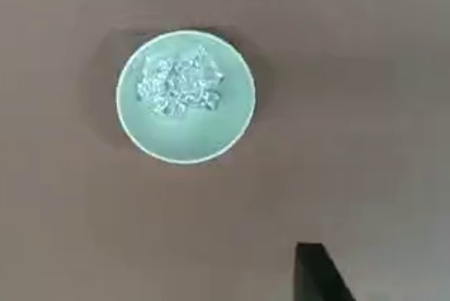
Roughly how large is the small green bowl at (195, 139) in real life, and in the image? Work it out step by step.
Real size ≈ 12.4 cm
Opposite edges: (137, 145), (234, 48)
Size in the image = √((234 − 137)² + (145 − 48)²) = 137 px
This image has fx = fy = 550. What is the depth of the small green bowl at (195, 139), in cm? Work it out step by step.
Depth = focal length × real size / size in the image = 550 × 12.4 / 137 = 49.8 cm
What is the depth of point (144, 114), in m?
0.505
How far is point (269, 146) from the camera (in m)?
0.550
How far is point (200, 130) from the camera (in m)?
0.509
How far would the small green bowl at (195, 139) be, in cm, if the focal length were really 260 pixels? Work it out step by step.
Depth = focal length × real size / size in the image = 260 × 12.4 / 137 = 23.5 cm
